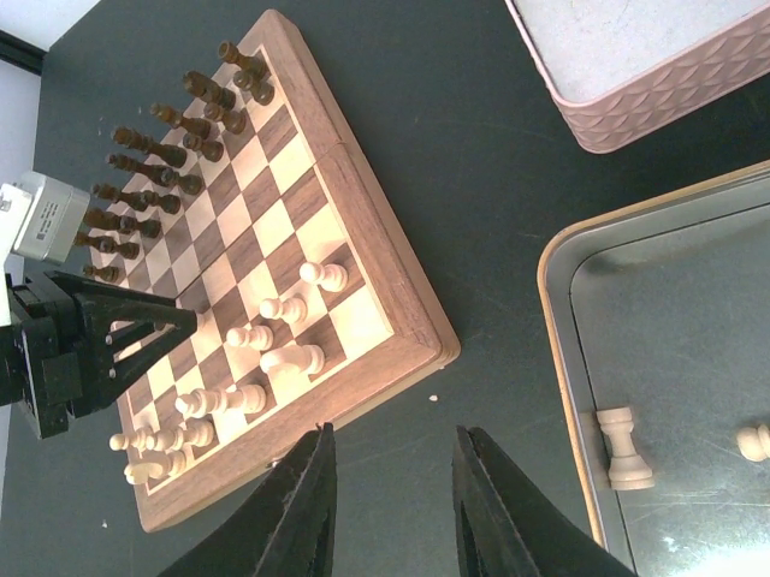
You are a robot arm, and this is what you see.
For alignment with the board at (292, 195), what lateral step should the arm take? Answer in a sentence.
The sideways correction needed to align the end effector with the board at (292, 195) is 62 millimetres left.
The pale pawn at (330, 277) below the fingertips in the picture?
No.
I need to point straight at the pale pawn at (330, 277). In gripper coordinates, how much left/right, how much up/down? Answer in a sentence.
To center the pale pawn at (330, 277) on the tool axis, the gripper moves 33 millimetres left and 36 millimetres down.
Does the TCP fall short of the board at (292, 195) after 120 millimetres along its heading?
Yes.
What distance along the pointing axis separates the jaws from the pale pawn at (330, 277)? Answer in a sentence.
The forward distance from the fingertips along the gripper's pointing direction to the pale pawn at (330, 277) is 166 millimetres.
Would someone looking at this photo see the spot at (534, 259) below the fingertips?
No.
